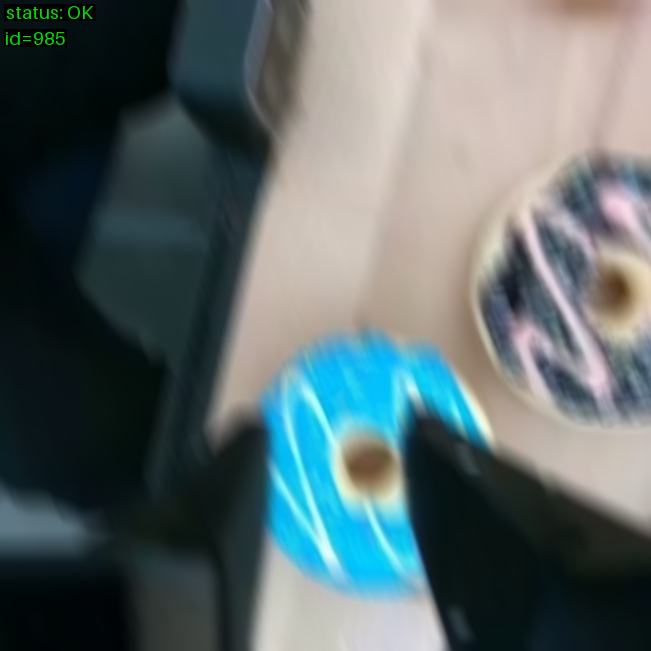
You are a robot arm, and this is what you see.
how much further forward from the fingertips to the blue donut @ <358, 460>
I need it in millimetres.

72

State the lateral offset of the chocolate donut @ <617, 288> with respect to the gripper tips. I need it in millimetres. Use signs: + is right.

+99

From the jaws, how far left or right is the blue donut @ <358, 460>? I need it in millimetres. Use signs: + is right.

+16

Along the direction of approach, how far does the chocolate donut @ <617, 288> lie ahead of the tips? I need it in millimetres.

86

